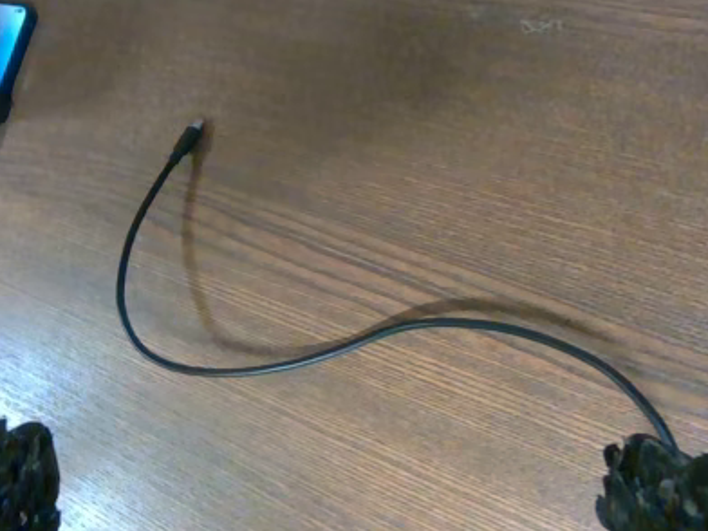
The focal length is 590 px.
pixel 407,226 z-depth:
0.311m.
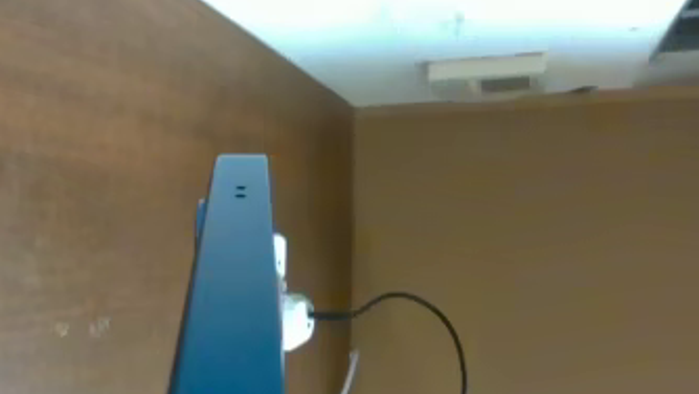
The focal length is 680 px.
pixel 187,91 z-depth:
0.531m.
